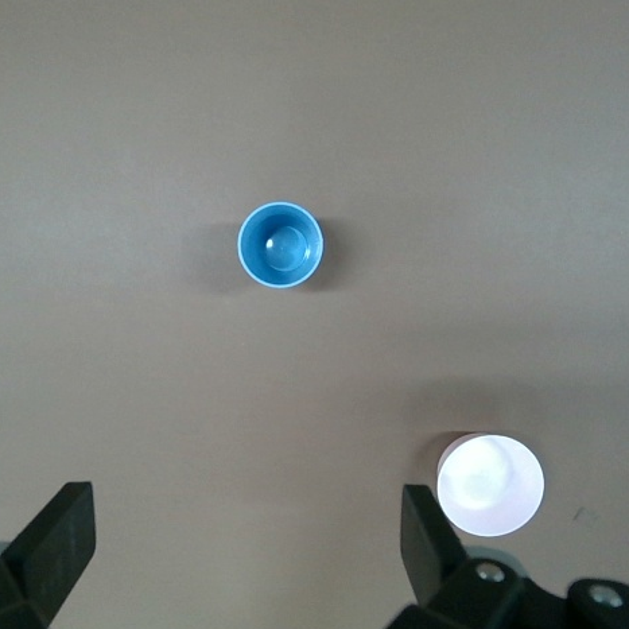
required jaw opening for the pink bowl: 0.12 metres.
depth at the pink bowl: 0.61 metres.
